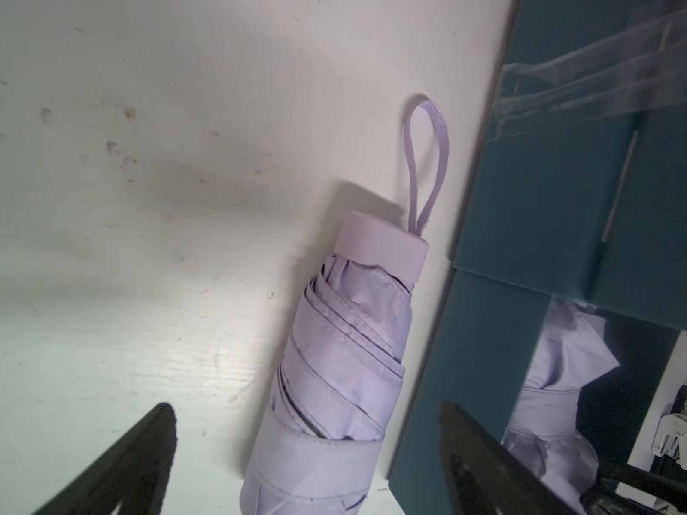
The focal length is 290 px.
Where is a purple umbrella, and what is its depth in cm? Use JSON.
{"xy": [338, 372], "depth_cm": 13.9}
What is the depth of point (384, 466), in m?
0.216
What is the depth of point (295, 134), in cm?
14.7
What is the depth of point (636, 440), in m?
0.228
